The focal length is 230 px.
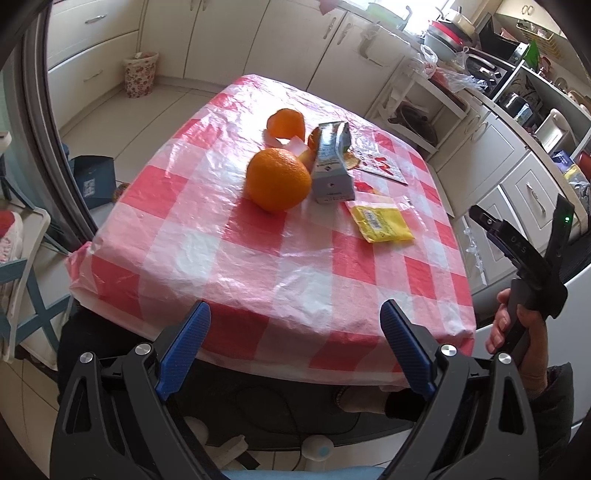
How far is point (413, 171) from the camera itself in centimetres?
44.0

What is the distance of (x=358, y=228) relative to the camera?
27.0cm

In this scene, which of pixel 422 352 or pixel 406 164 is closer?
pixel 422 352

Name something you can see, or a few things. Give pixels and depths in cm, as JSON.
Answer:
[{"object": "whole orange", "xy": [279, 179], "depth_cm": 20.8}, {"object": "crumpled juice carton", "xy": [332, 162], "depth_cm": 23.0}]

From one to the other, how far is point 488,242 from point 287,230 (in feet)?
2.743

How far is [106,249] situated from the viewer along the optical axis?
0.142 metres

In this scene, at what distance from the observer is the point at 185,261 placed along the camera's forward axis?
0.168 meters

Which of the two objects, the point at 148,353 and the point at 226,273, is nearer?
the point at 148,353

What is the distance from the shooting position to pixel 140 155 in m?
0.722

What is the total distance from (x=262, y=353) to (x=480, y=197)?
0.990 m

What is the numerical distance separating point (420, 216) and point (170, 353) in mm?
397

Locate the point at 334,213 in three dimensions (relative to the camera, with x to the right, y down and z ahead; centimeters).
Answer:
(4.8, -3.2, 26.8)

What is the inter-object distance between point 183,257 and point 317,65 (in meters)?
1.206

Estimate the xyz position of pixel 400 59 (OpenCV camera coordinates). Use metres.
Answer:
(0.544, -0.927, 0.794)

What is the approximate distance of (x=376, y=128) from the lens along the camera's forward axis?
48.3cm

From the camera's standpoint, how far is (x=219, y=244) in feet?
0.621

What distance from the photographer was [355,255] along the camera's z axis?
0.801ft

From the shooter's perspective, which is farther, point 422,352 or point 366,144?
point 366,144
